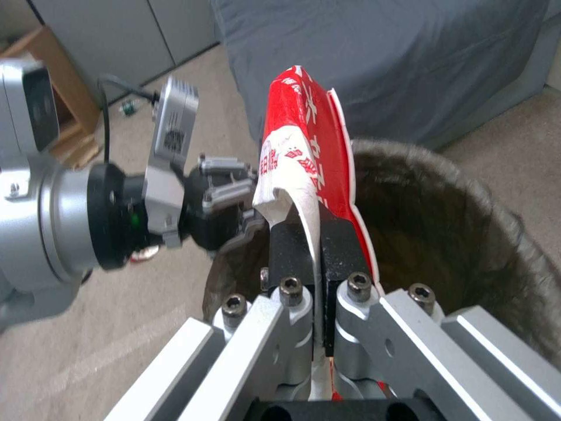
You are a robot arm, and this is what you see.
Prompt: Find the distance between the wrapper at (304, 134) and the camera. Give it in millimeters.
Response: 147 millimeters

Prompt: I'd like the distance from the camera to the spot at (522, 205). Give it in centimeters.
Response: 63.2 centimeters

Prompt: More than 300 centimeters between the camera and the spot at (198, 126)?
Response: No

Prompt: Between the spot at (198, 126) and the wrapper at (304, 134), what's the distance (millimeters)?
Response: 1329 millimeters

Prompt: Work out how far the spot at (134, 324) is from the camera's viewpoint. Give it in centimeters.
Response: 77.8 centimeters

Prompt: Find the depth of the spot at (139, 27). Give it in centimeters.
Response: 158.9 centimeters

